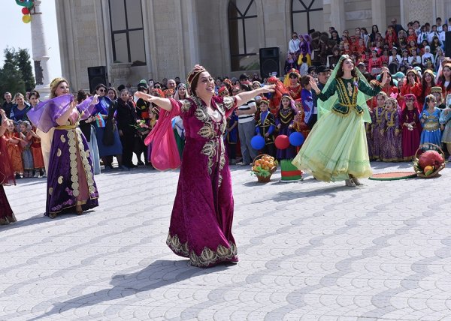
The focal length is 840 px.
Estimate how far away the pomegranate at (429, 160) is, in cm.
1108.6
